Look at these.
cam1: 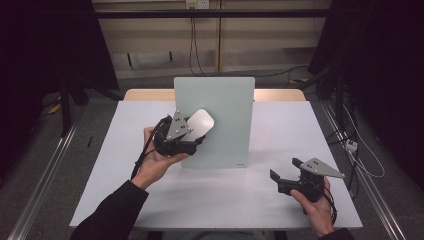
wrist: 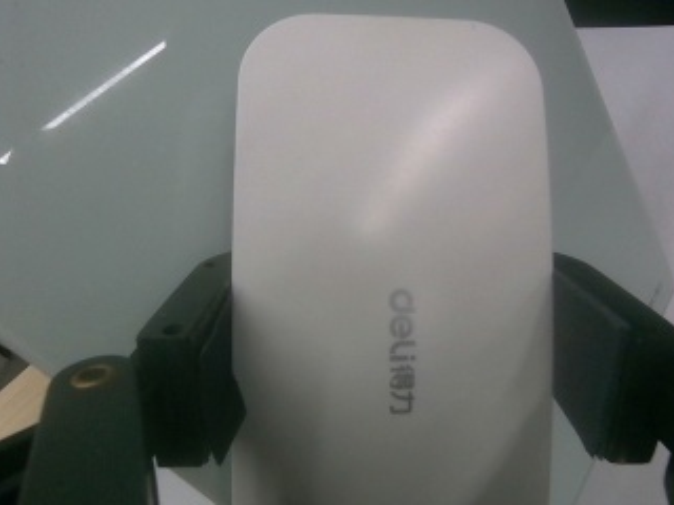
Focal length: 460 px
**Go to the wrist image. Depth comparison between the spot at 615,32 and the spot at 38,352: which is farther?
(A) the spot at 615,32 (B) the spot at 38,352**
A

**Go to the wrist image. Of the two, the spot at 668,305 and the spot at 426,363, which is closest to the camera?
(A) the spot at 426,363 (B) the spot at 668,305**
A

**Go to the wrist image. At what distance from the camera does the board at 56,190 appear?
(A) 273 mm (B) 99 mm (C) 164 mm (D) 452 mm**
B

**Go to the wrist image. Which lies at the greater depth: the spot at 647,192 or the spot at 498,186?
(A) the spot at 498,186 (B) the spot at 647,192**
B

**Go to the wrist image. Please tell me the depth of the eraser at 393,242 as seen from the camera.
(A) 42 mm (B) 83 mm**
B

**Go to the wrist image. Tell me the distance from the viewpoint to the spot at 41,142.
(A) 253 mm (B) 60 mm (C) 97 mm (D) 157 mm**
C

